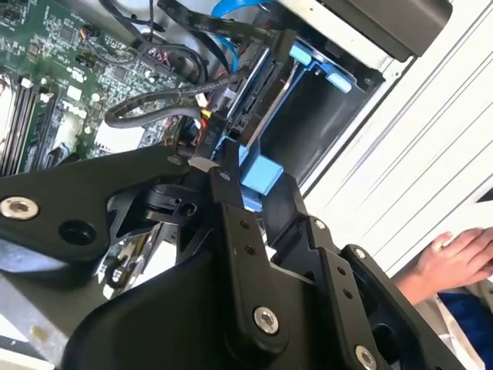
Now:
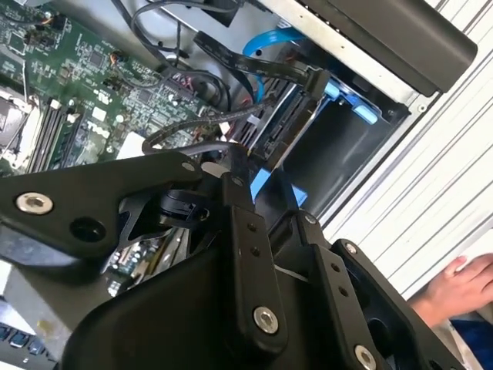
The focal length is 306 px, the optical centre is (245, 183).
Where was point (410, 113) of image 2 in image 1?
[384, 80]
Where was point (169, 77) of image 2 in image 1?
[144, 52]
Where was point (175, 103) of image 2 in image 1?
[152, 80]
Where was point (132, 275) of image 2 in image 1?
[119, 257]
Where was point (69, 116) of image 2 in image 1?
[42, 96]
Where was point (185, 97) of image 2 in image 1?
[162, 73]
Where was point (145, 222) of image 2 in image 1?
on the gripper
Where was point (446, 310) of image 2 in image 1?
[434, 284]
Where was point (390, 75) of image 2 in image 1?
[363, 39]
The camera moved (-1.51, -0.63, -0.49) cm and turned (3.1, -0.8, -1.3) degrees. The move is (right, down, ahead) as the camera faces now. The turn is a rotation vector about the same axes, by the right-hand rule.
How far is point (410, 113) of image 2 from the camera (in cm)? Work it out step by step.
Match in image 1: (384, 80)
Lens distortion: small
Without the rotation = (384, 80) rotated by (-3.1, 0.8, 1.3) degrees = (389, 101)
Disparity in x = 389 - 410 = -21 px
Pixels from centre = 389 - 245 = 144 px
Depth = (focal length * move right - pixels from centre * move ahead) / disparity = (306 * (-1.51) - 144 * (-0.49)) / (-21) = (-462.06 - (-70.56)) / (-21) = -391.5 / (-21) = 18.6 cm
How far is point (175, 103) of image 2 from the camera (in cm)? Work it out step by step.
Match in image 1: (152, 80)
Lens distortion: small
Without the rotation = (152, 80) rotated by (-3.1, 0.8, 1.3) degrees = (160, 97)
Disparity in x = 160 - 175 = -15 px
Pixels from centre = 160 - 245 = -85 px
Depth = (focal length * move right - pixels from centre * move ahead) / disparity = (306 * (-1.51) - (-85) * (-0.49)) / (-15) = (-462.06 - 41.65) / (-15) = -503.71 / (-15) = 33.6 cm
